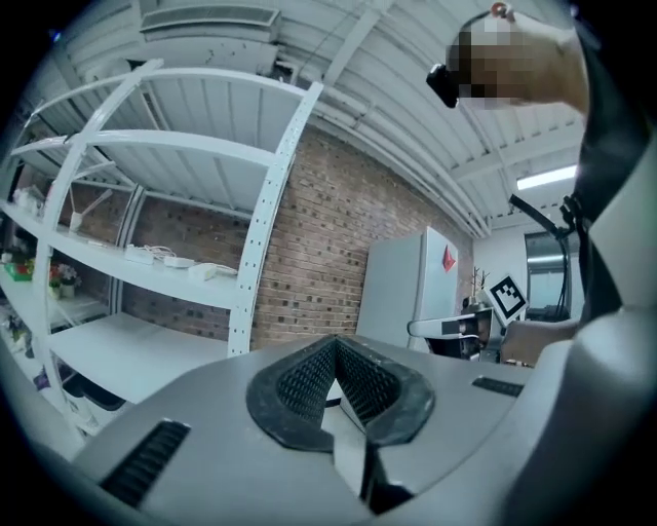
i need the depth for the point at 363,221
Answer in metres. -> around 1.40 m
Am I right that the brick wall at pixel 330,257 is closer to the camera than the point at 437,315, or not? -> no
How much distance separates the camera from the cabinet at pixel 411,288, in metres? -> around 0.85 m
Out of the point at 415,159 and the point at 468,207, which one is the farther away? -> the point at 468,207
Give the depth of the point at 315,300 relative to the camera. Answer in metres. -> around 1.16 m
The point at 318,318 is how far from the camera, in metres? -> around 1.16 m
